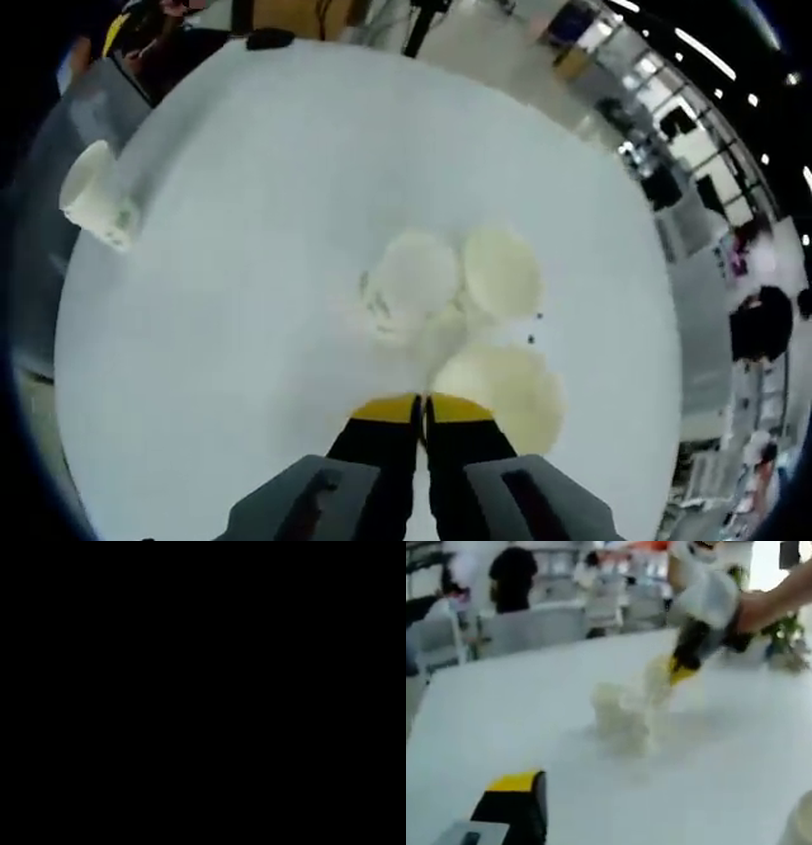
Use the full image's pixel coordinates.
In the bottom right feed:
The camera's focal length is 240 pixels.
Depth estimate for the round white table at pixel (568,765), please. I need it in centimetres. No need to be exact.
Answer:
Around 39 cm
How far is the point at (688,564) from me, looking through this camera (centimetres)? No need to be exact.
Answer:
Around 140 cm
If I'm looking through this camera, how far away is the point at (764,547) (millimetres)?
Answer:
Around 4160 mm
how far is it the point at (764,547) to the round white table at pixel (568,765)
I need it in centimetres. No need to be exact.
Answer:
Around 636 cm
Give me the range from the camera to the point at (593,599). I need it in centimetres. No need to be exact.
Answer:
Around 294 cm
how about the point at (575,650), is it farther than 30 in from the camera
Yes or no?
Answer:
Yes
